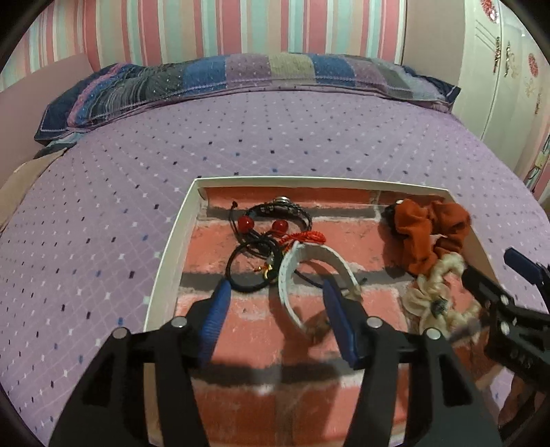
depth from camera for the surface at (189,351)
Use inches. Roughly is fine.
Maybe 2 inches.

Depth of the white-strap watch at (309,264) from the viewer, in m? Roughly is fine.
The depth is 0.18 metres.

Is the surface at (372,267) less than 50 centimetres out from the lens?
yes

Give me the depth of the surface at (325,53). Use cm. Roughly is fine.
The depth is 100 centimetres.

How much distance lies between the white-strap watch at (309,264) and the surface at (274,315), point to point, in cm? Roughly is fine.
My estimate is 6 centimetres.

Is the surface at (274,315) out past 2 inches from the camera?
yes

